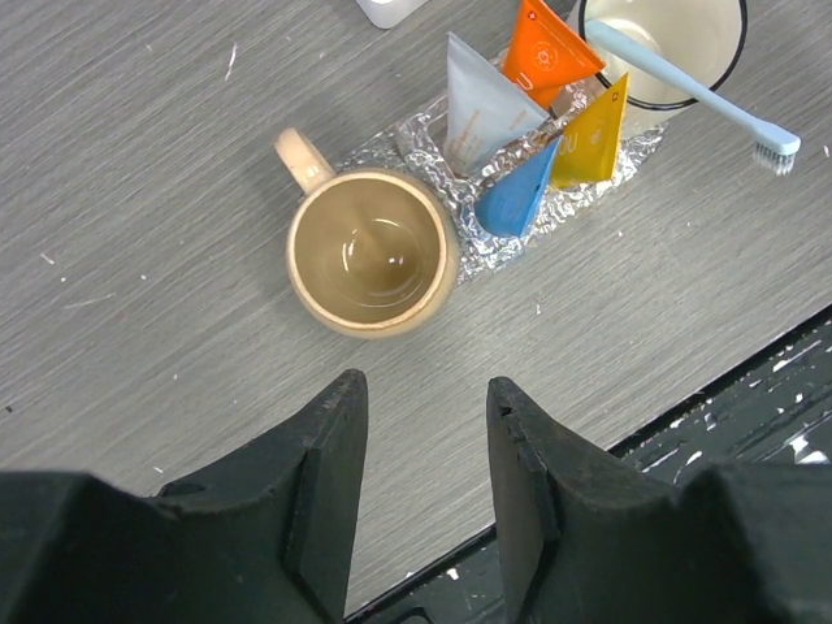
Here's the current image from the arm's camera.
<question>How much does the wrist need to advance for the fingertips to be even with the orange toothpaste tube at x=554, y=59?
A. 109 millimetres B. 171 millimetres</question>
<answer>B.</answer>
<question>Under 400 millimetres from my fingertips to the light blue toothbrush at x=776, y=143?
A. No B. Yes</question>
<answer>B.</answer>
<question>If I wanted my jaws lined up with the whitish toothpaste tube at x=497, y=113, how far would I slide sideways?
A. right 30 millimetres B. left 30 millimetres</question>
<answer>A.</answer>
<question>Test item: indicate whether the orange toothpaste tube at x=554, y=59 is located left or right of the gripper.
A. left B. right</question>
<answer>B.</answer>
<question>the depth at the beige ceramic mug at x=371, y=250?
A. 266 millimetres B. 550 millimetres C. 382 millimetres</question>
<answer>C.</answer>
